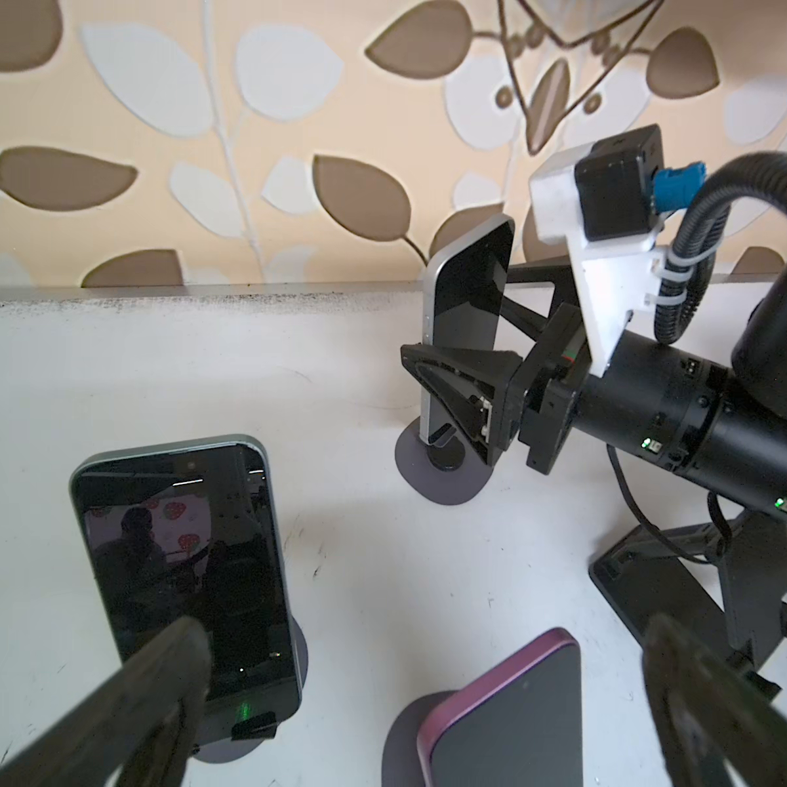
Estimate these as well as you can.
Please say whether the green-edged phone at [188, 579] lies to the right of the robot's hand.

No

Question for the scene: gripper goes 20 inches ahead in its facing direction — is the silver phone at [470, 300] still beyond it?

No

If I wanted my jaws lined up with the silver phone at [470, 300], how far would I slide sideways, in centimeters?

Maybe 2.8 centimeters right.

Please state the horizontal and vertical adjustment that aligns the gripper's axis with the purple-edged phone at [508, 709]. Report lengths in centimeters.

Move 3.1 centimeters right and 8.2 centimeters down.

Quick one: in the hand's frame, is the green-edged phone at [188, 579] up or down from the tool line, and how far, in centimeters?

Go 6.3 centimeters down.

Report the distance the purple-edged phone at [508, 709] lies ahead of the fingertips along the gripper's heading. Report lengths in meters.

That'd be 0.034 meters.

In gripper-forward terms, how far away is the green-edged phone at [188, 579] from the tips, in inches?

Roughly 2.9 inches ahead of the tips.

